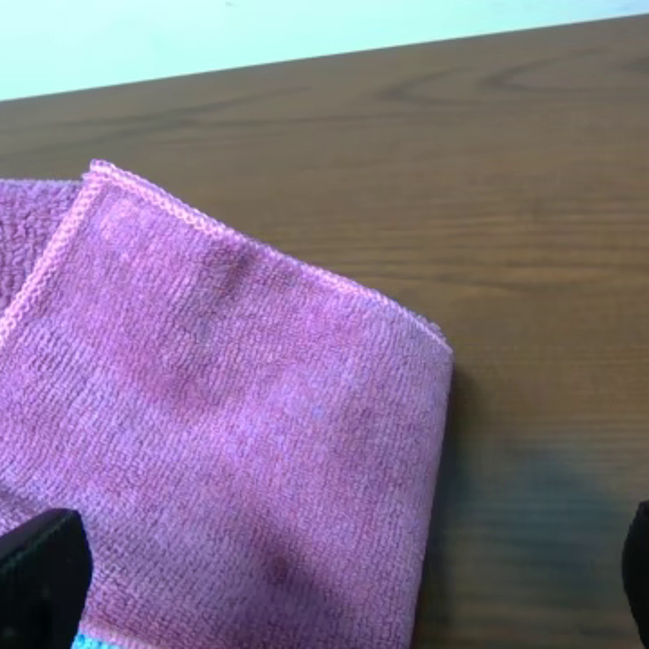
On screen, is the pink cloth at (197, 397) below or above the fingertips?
above
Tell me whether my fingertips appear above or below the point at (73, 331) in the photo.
below
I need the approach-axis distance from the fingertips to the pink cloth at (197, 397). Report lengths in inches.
3.0
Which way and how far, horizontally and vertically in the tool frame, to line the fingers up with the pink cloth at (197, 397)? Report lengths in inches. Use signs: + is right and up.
-1.7, -0.9
